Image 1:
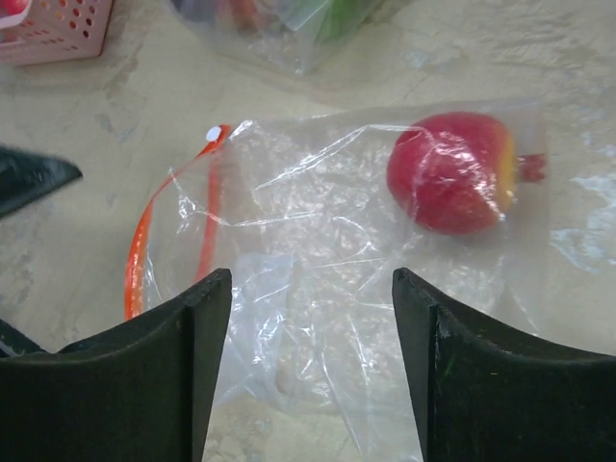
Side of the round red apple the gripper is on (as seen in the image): left
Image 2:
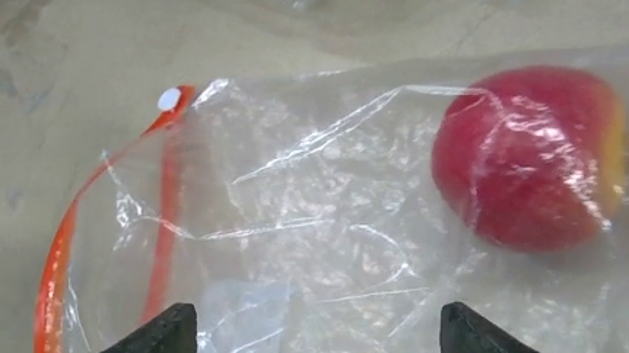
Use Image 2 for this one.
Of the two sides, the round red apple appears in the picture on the right.
